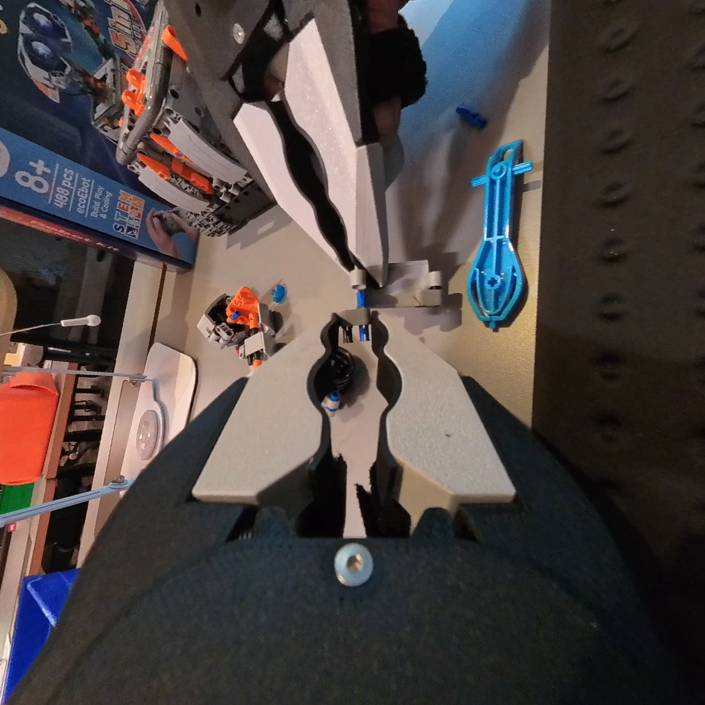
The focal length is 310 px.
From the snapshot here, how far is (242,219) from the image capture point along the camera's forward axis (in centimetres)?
32.0

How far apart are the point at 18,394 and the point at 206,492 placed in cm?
177.0

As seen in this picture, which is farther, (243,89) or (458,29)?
(458,29)

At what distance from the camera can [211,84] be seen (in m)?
0.144

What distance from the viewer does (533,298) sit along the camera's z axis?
0.147 meters

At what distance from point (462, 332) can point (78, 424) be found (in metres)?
3.880

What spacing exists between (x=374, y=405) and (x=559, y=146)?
15.9cm

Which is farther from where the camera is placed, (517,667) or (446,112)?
(446,112)

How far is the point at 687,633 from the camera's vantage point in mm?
91

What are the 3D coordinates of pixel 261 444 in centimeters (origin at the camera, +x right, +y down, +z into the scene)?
(-2.1, 2.2, 7.4)

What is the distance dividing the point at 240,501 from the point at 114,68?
0.493 meters

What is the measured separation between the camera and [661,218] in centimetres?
10.6

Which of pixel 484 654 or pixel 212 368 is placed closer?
pixel 484 654

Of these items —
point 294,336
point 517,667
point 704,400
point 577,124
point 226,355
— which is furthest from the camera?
point 226,355

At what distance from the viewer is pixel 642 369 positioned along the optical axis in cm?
10.4

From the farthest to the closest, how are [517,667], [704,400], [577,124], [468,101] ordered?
[468,101], [577,124], [704,400], [517,667]

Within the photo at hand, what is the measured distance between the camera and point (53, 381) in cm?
143.4

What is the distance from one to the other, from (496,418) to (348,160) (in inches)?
4.42

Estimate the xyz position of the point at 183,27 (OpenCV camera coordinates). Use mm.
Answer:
(-72, -138, 132)

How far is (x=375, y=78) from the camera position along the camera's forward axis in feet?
0.396

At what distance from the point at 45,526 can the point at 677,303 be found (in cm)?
197.8

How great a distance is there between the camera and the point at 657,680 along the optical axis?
0.135ft

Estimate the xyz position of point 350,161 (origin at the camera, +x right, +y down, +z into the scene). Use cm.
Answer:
(0.0, -7.7, 12.5)
